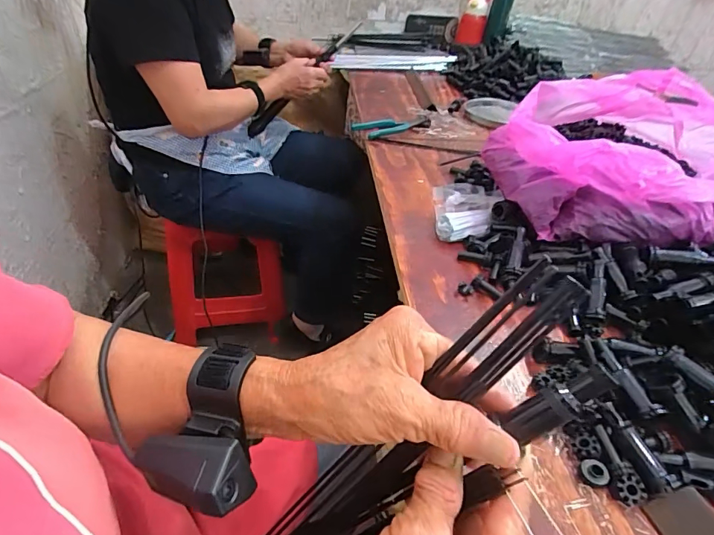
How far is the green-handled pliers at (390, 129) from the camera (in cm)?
80.5
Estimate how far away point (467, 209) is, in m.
0.532
